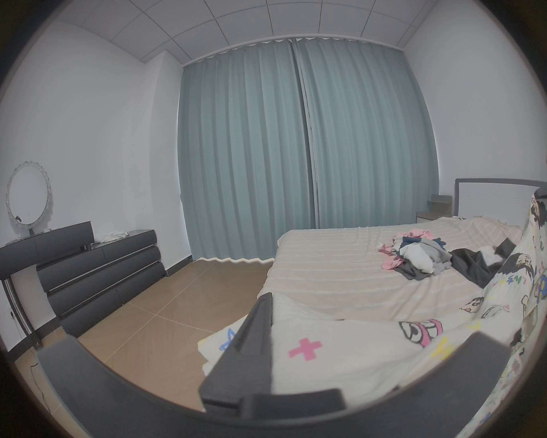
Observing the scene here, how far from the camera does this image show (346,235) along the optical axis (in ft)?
3.40

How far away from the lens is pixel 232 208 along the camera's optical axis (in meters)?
1.68

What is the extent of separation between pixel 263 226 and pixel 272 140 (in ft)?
3.11

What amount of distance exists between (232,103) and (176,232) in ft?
5.51

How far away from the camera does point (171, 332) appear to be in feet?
2.25

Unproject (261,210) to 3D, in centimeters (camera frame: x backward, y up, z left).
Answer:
(-163.0, 9.6, 13.3)

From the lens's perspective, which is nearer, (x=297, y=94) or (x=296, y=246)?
(x=296, y=246)

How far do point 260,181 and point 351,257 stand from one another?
3.905 feet

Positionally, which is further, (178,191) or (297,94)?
(178,191)

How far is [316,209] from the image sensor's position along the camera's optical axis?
1496 millimetres

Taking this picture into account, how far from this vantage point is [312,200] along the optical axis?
150.3 centimetres

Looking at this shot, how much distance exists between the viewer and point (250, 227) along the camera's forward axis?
1.69m

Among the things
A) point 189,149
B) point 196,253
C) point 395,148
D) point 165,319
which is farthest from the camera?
point 196,253

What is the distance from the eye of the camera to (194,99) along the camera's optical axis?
145.9cm

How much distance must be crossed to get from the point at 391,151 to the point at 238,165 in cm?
172.9

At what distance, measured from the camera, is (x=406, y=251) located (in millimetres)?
478

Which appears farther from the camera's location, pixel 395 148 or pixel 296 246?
pixel 395 148

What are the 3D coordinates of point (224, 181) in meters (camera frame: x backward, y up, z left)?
(-1.622, 0.427, 0.552)

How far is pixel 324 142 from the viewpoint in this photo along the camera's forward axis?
1.38 meters

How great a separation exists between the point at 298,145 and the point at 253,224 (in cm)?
99.0

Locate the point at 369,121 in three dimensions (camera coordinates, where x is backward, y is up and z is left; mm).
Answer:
(-1258, 1076, -1055)

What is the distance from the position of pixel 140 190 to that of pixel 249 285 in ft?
5.03

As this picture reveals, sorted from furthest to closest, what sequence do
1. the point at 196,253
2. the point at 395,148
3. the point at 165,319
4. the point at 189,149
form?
the point at 196,253 > the point at 189,149 > the point at 395,148 > the point at 165,319
